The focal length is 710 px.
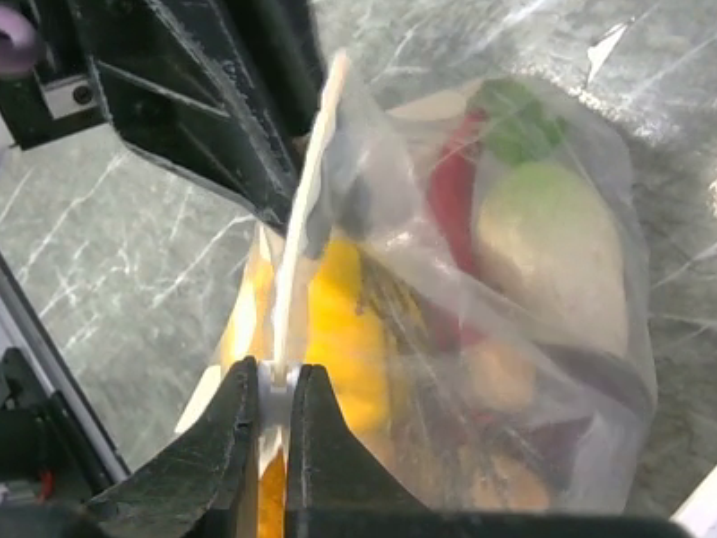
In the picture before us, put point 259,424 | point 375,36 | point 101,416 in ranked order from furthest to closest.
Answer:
point 101,416 → point 375,36 → point 259,424

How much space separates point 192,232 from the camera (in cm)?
51.2

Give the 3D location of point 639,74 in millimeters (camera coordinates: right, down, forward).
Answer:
(126, -88, 329)

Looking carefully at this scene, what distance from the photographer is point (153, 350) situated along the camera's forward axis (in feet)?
1.737

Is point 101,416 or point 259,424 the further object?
point 101,416

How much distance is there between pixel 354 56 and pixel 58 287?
1.186ft

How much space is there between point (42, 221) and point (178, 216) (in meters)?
0.209

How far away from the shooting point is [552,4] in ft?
1.170

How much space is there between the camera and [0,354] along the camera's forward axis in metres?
0.667

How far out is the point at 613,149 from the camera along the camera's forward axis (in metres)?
0.327

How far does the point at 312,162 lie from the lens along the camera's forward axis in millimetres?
152

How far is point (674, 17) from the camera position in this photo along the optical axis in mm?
322

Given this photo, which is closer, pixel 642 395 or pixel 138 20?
pixel 138 20

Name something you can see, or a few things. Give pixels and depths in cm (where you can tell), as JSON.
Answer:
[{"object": "white zipper", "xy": [309, 183], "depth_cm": 15.0}, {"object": "white-and-green vegetable", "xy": [547, 223]}, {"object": "yellow fruit", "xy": [337, 314]}]

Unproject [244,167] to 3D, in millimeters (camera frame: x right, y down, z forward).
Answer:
(-28, -25, 173)

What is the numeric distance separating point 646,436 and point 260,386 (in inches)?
9.38

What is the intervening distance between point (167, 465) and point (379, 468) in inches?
1.06

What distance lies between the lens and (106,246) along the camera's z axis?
1.897ft
